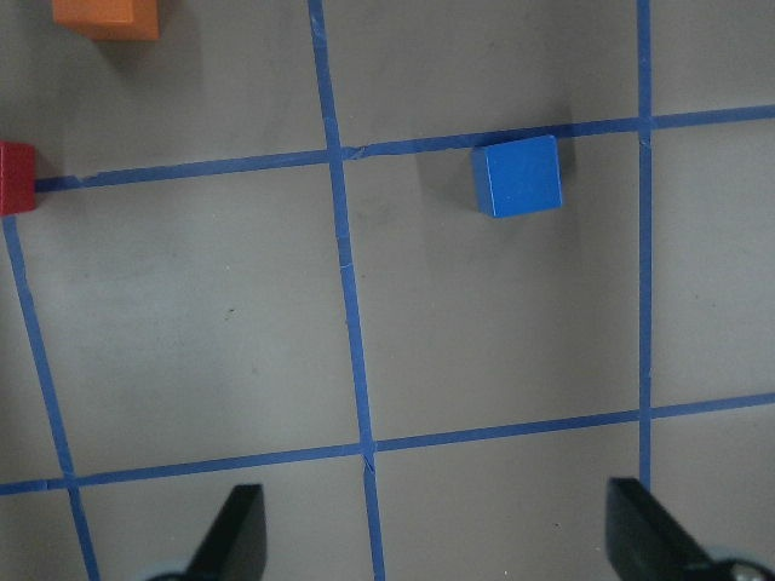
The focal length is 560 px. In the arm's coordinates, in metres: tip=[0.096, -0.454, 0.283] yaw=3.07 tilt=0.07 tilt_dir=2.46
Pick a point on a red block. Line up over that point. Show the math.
Red block: pixel (17, 156)
Going straight down, the gripper lands at: (386, 312)
Error right in the picture ≈ -0.249 m
Error up in the picture ≈ 0.125 m
Picture right, in the arm's axes = (cos(yaw), sin(yaw)) = (cos(3.07), sin(3.07)) = (-0.997, 0.072)
Picture up, in the arm's axes = (-sin(yaw), cos(yaw)) = (-0.072, -0.997)
Move = error right × picture right + error up × picture up = -0.249 × (-0.997, 0.072) + 0.125 × (-0.072, -0.997) = (0.239, -0.143) m
Target = tip + move = (0.096, -0.454) + (0.239, -0.143) = (0.335, -0.597) m
Length of the move = √(0.239² + (-0.143)²) = 0.279 m
Lined up before the move (within 0.02 m)? 0.279 ≥ 0.02, so no
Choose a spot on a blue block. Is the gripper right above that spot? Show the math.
Blue block: pixel (515, 172)
Going straight down, the gripper lands at: (386, 312)
Error right in the picture ≈ 0.088 m
Error up in the picture ≈ 0.104 m
Picture right, in the arm's axes = (cos(yaw), sin(yaw)) = (cos(3.07), sin(3.07)) = (-0.997, 0.072)
Picture up, in the arm's axes = (-sin(yaw), cos(yaw)) = (-0.072, -0.997)
Move = error right × picture right + error up × picture up = 0.088 × (-0.997, 0.072) + 0.104 × (-0.072, -0.997) = (-0.095, -0.097) m
Target = tip + move = (0.096, -0.454) + (-0.095, -0.097) = (0.001, -0.551) m
Length of the move = √((-0.095)² + (-0.097)²) = 0.136 m
Lined up (within 0.02 m)? 0.136 ≥ 0.02, so no
